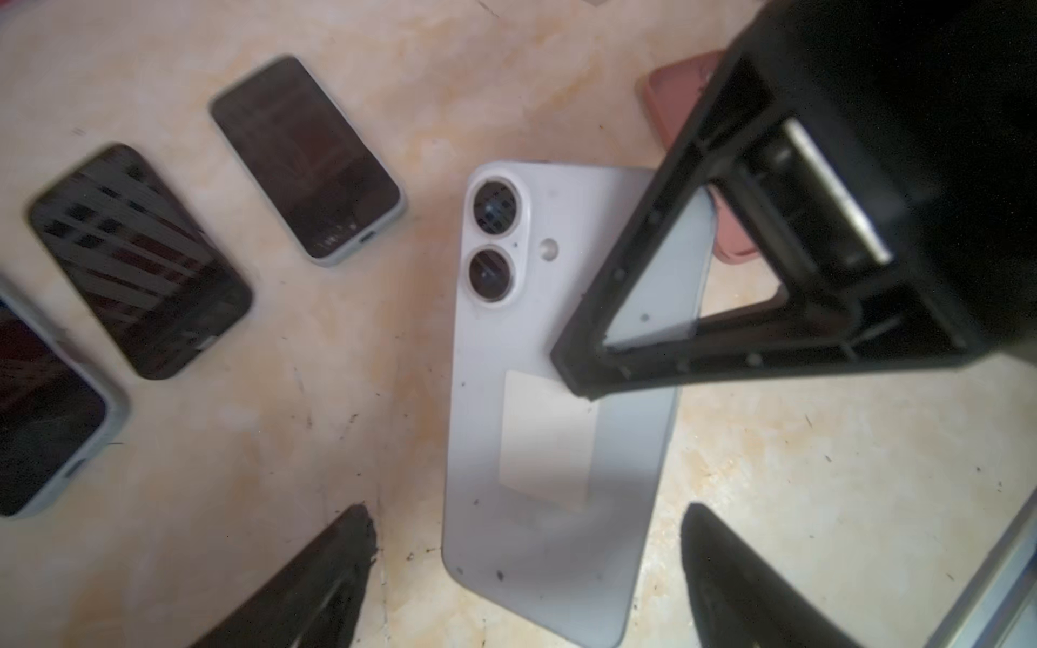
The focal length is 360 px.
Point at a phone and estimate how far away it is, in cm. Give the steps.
Pixel: (332, 192)
Edges: (262, 190), (351, 126)
Size in the image = sqrt((351 - 262)^2 + (190 - 126)^2) = 110 px
True size: about 7.0 cm
Distance from the camera = focal length * true size / size in the image = 360 * 7.0 / 110 = 22.9 cm
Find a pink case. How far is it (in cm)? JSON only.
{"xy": [671, 90], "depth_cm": 27.2}
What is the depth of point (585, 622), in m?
0.120
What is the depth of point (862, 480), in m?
0.212
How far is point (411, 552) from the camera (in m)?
0.200
